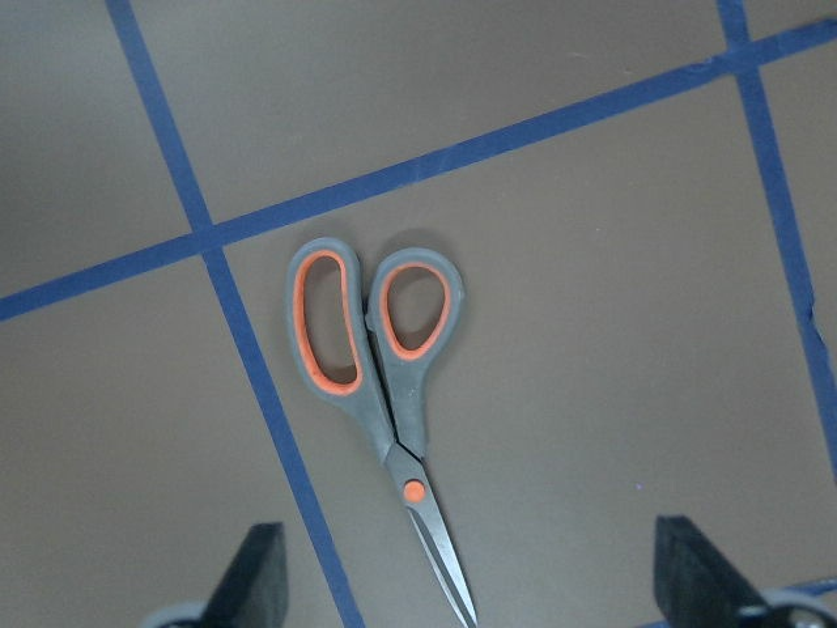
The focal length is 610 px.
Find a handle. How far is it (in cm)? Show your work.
Position in the image: (358, 398)
Edge pixels: (296, 361), (368, 347)
Size in pixels = √((368 − 296)² + (361 − 347)²) = 73 px
Real size ≈ 3.4 cm
Distance = focal length × real size / size in pixels = 610 × 3.4 / 73 = 28.4 cm
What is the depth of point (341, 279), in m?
0.26
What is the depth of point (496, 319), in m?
0.27
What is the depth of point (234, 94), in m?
0.26
